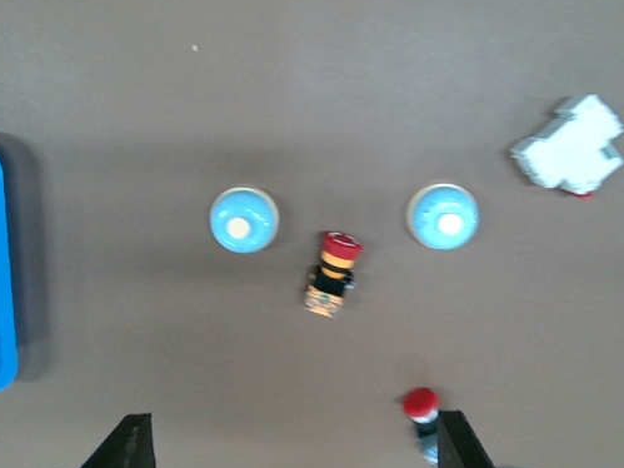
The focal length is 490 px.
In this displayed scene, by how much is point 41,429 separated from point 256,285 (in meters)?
0.305

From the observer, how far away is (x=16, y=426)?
546 millimetres

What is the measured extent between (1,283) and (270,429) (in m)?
0.310

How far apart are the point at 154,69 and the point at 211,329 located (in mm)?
260

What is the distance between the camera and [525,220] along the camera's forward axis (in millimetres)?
465

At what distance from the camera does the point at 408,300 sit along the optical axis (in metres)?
0.490

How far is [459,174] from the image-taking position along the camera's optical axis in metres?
0.457

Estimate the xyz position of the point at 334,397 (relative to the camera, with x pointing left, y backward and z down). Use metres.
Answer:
(-0.024, -0.520, 0.177)

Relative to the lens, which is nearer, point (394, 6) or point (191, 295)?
point (394, 6)

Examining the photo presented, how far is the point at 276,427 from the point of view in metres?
0.532

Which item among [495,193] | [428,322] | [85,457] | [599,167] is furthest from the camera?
[85,457]

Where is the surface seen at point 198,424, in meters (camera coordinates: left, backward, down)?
(0.126, -0.535, 0.212)

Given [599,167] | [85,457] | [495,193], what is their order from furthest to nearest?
1. [85,457]
2. [495,193]
3. [599,167]

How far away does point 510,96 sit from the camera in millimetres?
438

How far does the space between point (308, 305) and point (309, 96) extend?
0.197 metres

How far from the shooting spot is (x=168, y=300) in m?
0.500

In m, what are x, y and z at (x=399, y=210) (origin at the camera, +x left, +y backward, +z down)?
(-0.085, -0.468, -0.022)

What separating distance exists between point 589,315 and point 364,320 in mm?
232

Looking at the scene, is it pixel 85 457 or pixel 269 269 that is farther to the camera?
pixel 85 457

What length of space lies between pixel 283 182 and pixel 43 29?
25.3 centimetres

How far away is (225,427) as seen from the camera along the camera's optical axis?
0.535 m

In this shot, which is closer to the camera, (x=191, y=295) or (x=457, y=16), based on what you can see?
(x=457, y=16)

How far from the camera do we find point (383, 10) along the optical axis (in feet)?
1.395
